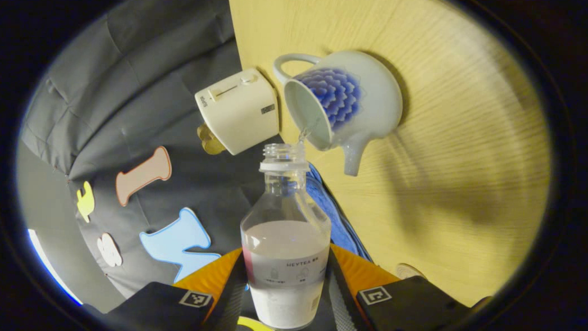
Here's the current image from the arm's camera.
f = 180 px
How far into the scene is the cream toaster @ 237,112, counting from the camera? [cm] Close to 33.0 cm.
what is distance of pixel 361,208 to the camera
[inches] Its depth is about 12.1 in.
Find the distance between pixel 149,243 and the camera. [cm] I'd say 44.7 cm.
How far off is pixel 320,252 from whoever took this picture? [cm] Around 10.1 cm.
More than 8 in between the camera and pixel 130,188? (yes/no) Yes.
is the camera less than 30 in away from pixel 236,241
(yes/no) Yes.
